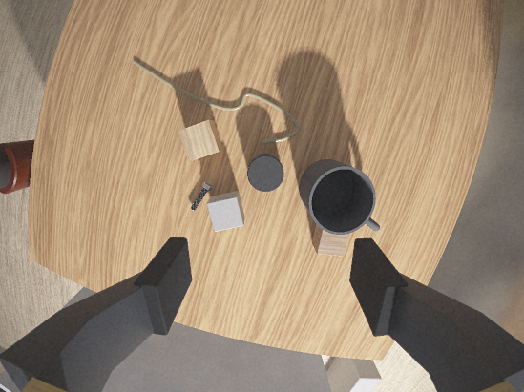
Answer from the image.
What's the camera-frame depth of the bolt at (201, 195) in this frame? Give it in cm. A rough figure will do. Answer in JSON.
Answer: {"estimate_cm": 38}
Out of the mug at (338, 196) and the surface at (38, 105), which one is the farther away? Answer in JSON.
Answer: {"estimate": "surface at (38, 105)"}
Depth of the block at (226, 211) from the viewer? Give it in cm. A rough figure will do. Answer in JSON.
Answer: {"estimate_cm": 35}
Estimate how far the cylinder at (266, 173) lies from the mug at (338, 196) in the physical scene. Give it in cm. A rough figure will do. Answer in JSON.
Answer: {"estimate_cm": 11}
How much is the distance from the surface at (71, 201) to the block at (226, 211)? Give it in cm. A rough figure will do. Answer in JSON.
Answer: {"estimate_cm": 26}
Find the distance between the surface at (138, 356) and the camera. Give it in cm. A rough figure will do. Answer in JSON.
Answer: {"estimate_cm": 56}
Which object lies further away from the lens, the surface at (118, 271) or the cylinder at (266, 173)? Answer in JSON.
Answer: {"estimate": "surface at (118, 271)"}
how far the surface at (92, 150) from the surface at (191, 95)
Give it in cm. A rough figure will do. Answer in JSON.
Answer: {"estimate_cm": 17}
